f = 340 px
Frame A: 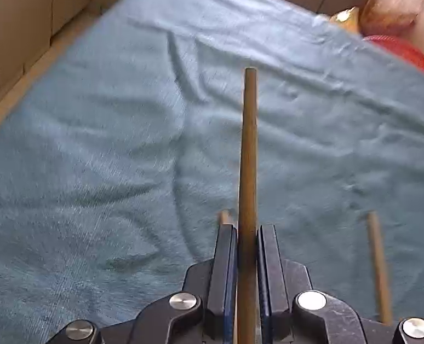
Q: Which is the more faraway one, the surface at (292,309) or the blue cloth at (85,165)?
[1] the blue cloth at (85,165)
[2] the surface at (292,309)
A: 1
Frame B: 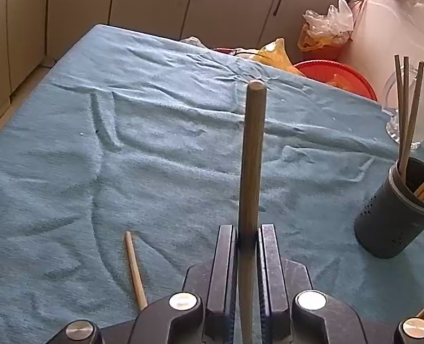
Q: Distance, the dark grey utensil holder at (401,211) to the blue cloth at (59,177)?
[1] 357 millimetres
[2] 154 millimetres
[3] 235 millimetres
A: 1
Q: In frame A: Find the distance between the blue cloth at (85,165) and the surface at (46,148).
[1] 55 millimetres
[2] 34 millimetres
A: 2
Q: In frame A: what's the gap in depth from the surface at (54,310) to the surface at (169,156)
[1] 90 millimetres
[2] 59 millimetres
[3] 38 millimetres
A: 1
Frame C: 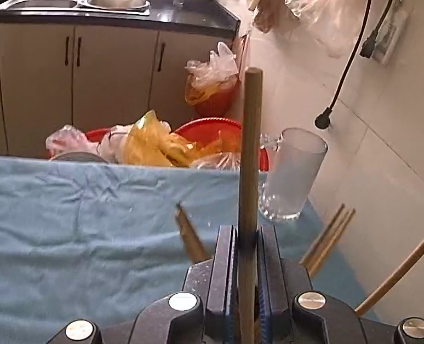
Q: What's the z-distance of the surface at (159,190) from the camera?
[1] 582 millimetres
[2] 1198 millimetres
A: 1
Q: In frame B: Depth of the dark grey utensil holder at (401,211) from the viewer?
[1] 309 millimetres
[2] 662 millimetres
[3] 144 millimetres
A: 1
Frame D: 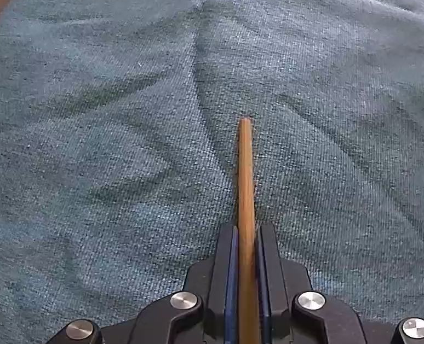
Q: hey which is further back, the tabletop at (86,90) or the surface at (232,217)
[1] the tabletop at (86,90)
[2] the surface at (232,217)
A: 1
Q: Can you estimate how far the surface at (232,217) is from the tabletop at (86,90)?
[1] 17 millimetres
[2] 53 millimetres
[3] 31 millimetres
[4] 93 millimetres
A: 4
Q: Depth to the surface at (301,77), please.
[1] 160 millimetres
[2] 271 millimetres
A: 1
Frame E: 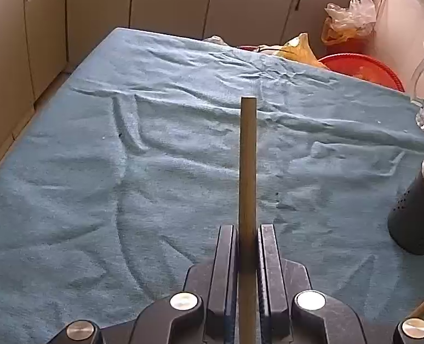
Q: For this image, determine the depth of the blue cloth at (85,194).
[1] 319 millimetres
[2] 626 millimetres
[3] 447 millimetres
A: 1
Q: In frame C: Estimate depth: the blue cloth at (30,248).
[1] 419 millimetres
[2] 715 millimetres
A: 1
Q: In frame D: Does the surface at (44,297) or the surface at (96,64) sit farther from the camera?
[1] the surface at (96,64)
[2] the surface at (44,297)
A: 1
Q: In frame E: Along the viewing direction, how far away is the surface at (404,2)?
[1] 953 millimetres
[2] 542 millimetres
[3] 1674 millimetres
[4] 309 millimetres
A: 1
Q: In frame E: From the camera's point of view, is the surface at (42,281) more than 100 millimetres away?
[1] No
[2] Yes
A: 2
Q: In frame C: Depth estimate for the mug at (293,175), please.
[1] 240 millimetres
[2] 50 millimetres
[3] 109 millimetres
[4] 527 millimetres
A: 4
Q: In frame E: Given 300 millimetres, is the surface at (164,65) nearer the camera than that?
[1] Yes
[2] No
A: 2
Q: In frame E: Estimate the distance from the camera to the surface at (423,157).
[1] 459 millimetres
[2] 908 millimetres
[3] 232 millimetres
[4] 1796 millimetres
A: 1
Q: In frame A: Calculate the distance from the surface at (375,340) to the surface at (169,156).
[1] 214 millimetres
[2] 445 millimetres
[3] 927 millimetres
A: 1
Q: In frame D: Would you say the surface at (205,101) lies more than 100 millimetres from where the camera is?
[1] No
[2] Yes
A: 2
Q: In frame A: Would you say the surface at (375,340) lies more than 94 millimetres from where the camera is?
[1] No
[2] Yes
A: 1
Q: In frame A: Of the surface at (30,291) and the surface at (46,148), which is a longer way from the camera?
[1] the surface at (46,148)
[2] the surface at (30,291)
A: 1
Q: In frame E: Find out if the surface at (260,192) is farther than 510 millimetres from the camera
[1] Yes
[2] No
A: 2
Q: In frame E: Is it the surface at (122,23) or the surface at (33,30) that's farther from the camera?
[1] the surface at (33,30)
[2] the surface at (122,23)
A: 2
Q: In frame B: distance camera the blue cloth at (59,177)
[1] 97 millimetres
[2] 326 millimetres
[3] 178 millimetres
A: 2
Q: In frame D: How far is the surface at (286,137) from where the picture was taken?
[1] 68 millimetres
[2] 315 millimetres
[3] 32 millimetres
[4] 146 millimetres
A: 4
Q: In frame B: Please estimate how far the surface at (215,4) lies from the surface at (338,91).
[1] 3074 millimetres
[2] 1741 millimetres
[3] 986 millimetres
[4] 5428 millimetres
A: 3
